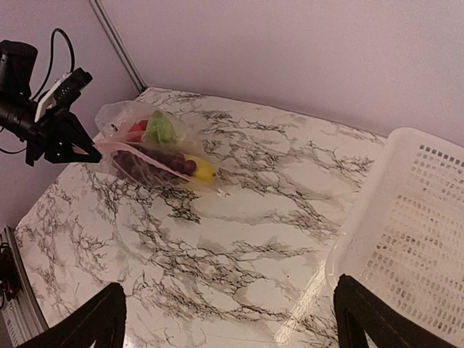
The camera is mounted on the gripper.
1. To slide the white lattice plastic basket seen at <400, 243> toward the centre of the photo, which side of it should you push on, left or right?
right
2. Where should a robot be, left or right of the white lattice plastic basket seen at <400, 243>, to pull it away from the side edge of the picture it's nearest?
left
